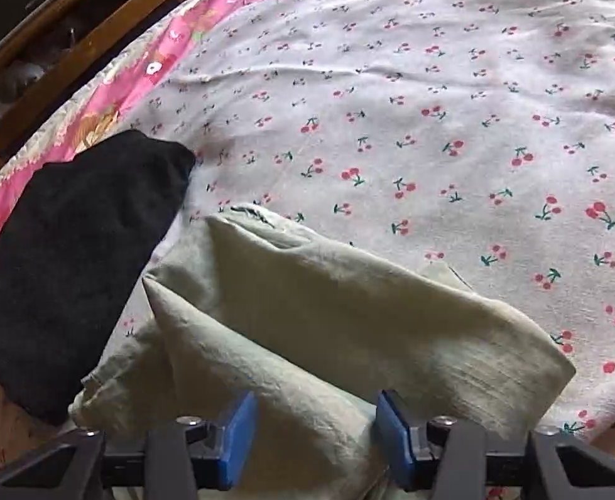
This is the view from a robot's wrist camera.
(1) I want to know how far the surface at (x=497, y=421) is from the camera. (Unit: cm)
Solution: It's roughly 14.9 cm from the lens.
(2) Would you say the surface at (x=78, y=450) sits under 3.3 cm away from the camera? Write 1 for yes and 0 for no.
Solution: 0
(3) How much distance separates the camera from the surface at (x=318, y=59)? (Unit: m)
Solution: I'd estimate 0.403 m.
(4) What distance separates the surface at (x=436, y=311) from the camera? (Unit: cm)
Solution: The surface at (x=436, y=311) sits about 17.0 cm away.
